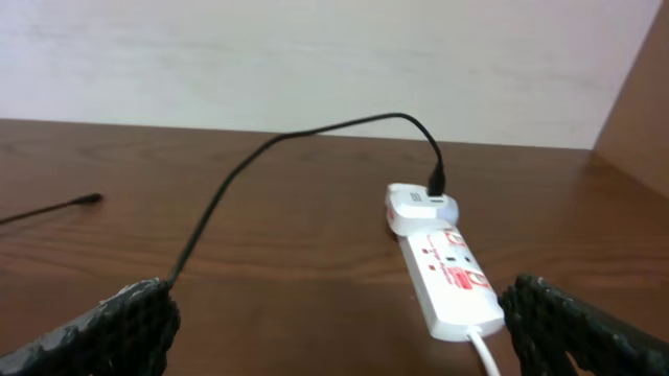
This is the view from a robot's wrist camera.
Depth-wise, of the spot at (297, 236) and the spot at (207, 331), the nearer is the spot at (207, 331).
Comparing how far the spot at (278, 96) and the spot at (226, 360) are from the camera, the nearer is the spot at (226, 360).
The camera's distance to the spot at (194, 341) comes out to 257 mm.
